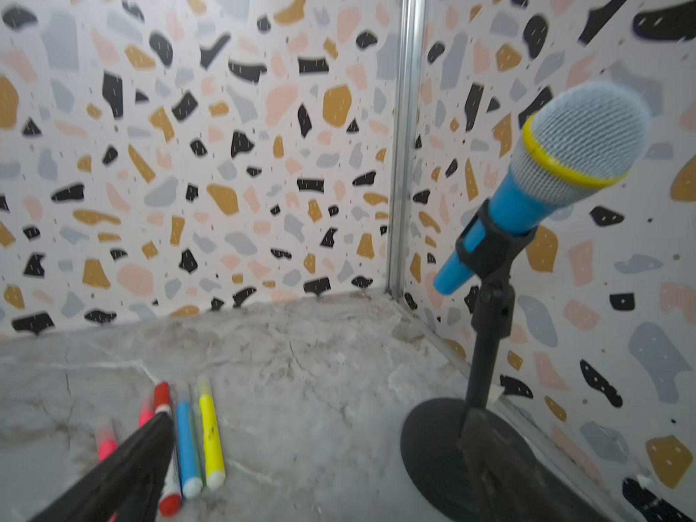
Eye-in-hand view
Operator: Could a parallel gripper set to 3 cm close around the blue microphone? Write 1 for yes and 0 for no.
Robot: 0
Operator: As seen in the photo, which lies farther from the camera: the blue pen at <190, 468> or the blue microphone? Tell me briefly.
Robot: The blue pen is further away.
